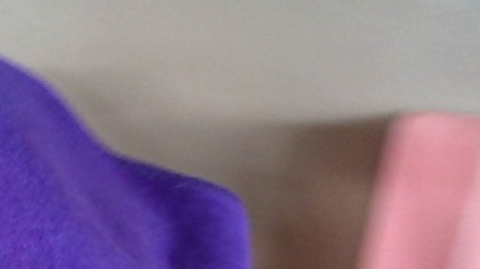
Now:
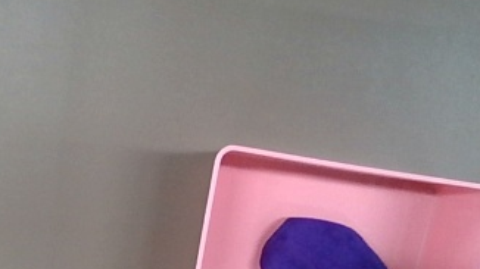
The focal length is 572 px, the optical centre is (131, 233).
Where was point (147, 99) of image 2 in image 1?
[264, 19]
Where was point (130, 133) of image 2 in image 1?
[230, 91]
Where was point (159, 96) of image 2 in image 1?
[289, 11]
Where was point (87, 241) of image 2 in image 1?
out of view
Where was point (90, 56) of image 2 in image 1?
out of view
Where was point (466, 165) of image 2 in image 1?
out of view
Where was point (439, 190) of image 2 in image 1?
out of view
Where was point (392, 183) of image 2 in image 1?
out of view
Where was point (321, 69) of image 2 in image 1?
out of view
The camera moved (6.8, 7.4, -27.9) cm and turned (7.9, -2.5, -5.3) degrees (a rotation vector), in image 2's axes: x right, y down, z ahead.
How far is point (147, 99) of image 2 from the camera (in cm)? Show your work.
Match in image 1: (264, 19)
Lens distortion: small
Without the rotation = (264, 19) rotated by (-7.9, 2.5, 5.3) degrees = (300, 117)
Parallax in x = 300 − 147 = 153 px
Pixels from centre = 300 − 131 = 169 px
Depth = (focal length × move right − pixels from centre × move ahead) / parallax = (572 × 6.8 − 169 × (-27.9)) / 153 = (3889.6 − (-4715.1)) / 153 = 8604.7 / 153 = 56.2 cm
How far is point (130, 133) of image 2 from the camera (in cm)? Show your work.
Match in image 1: (230, 91)
Lens distortion: small
Without the rotation = (230, 91) rotated by (-7.9, 2.5, 5.3) degrees = (262, 182)
Parallax in x = 262 − 130 = 132 px
Pixels from centre = 262 − 131 = 131 px
Depth = (focal length × move right − pixels from centre × move ahead) / parallax = (572 × 6.8 − 131 × (-27.9)) / 132 = (3889.6 − (-3654.9)) / 132 = 7544.5 / 132 = 57.2 cm
